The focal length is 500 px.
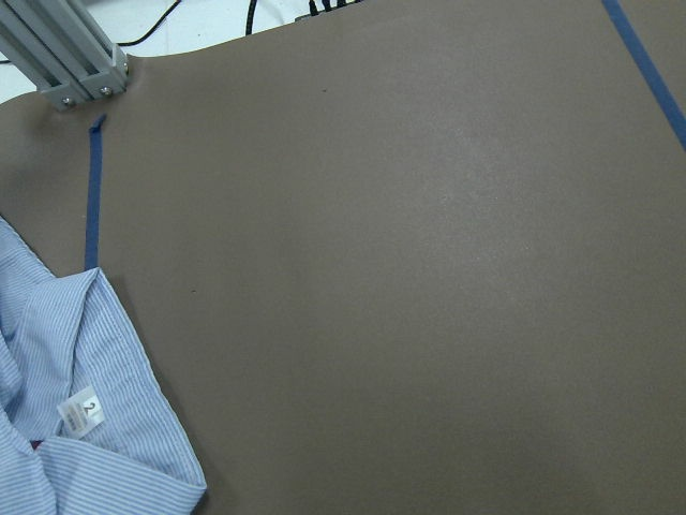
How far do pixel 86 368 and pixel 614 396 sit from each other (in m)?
0.31

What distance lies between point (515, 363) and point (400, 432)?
0.07 metres

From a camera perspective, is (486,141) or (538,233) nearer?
(538,233)

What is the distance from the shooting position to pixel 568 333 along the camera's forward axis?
0.27m

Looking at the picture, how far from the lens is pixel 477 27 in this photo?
0.37 m

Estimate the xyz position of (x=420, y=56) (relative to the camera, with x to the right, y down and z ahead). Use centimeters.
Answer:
(5.7, -14.8, 36.8)

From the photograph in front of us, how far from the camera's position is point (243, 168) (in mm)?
356

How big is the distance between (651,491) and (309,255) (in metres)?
0.22

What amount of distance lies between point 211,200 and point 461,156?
0.574 ft

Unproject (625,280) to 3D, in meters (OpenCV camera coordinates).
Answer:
(0.157, 0.014, 0.277)

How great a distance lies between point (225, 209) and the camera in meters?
0.34

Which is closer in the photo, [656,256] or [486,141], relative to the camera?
[656,256]

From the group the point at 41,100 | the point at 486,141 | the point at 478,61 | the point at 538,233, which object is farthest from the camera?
the point at 41,100

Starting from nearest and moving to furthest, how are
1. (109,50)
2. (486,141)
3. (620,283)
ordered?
(620,283), (486,141), (109,50)

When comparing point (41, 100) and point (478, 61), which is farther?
point (41, 100)

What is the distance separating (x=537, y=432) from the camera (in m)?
0.26

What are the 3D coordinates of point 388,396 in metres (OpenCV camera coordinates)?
(0.024, 0.078, 0.275)

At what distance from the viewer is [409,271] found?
0.990 feet

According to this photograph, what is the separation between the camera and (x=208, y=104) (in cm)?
38.7

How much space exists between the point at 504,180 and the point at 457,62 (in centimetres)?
10.4

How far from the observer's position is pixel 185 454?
0.914 feet

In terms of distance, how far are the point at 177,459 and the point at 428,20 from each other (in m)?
0.35

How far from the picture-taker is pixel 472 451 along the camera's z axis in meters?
0.26
